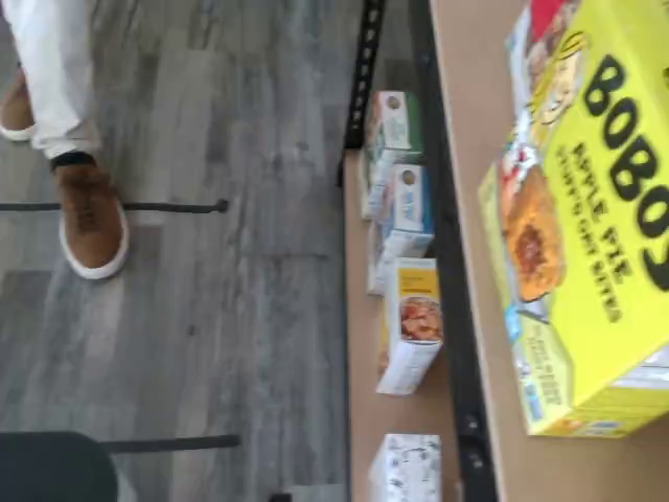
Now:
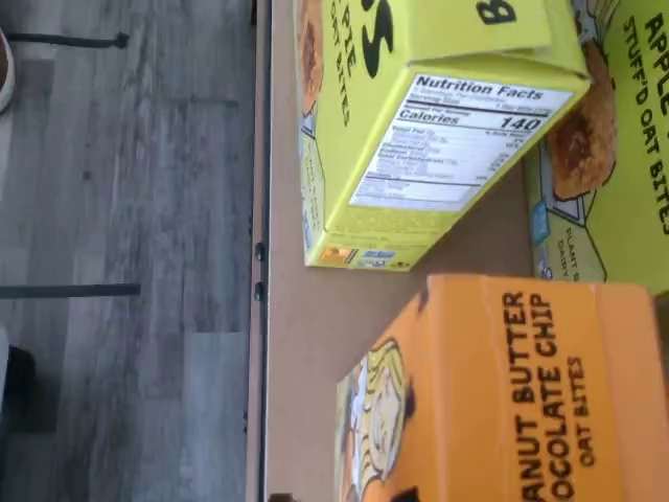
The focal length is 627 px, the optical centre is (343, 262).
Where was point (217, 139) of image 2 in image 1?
[310, 291]
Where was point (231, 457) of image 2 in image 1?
out of view
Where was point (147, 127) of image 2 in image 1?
[246, 282]
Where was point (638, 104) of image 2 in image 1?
out of view
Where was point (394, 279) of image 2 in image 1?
[609, 446]
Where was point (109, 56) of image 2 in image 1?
[211, 220]
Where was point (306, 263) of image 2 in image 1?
[530, 432]
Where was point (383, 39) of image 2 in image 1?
out of view
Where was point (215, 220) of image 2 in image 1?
[310, 369]
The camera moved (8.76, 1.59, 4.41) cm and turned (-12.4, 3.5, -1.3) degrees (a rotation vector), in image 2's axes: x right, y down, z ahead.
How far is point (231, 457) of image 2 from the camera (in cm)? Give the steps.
Match in image 1: out of view, so can't triangulate
Depth ≈ 92.4 cm
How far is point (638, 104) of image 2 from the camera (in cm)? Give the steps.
Match in image 1: out of view, so can't triangulate
Depth ≈ 22.9 cm
